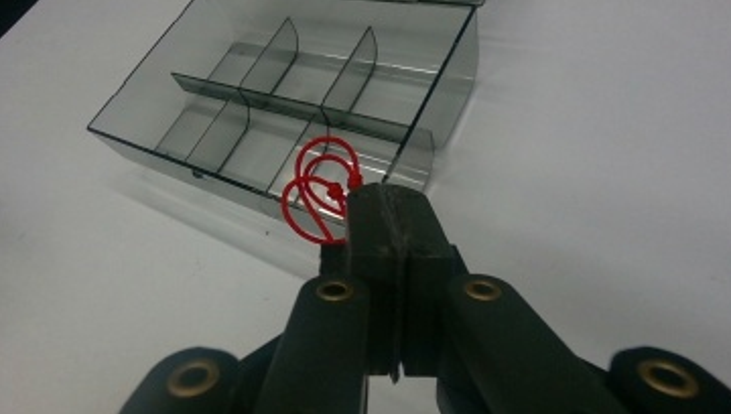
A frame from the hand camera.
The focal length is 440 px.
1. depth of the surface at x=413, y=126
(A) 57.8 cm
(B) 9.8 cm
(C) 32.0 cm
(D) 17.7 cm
D
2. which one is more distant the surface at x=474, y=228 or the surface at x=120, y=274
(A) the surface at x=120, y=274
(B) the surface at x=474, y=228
A
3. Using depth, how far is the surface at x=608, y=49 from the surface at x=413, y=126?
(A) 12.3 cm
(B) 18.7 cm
A
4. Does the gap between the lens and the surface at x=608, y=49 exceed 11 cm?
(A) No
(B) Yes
B
